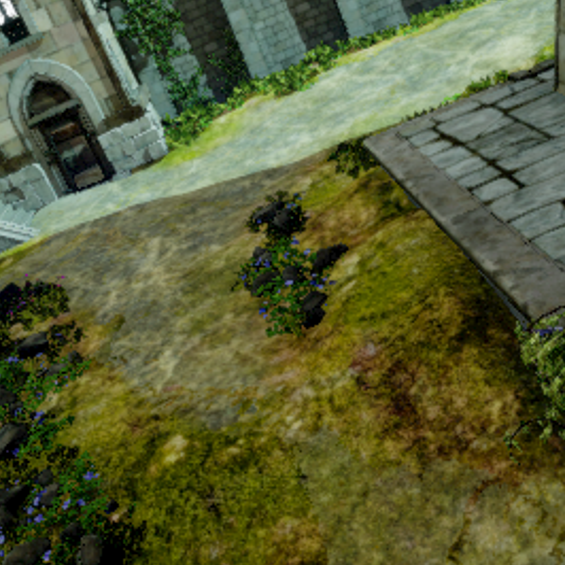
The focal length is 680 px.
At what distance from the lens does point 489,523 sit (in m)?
5.92

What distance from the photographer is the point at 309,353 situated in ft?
29.3

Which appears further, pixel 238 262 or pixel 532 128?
pixel 238 262

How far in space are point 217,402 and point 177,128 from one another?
15477 mm

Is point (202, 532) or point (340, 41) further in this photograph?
point (340, 41)

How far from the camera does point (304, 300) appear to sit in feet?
32.5

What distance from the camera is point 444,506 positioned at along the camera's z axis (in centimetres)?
628

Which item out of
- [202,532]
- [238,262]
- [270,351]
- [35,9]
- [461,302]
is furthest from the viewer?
[35,9]

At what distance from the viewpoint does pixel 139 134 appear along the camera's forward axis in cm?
2007

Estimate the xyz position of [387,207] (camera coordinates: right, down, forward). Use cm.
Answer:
(165, -125, 1094)

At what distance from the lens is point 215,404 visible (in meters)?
8.87

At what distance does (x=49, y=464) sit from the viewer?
29.7ft

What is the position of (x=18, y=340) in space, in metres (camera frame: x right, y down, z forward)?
(-5.11, 1.08, 12.86)

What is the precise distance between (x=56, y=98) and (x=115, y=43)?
3.78 m

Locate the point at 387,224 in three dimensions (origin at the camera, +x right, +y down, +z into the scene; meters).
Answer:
(1.55, -0.93, 10.34)

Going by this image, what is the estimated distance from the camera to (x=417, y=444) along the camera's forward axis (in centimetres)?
704

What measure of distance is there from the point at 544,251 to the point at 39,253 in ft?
44.8

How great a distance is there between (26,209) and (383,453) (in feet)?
55.0

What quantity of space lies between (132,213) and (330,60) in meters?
9.29

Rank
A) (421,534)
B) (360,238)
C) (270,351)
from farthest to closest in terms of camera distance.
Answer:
(360,238) > (270,351) > (421,534)

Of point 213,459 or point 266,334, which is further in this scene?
point 266,334

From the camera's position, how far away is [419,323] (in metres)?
8.12

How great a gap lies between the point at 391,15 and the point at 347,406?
19.8 metres
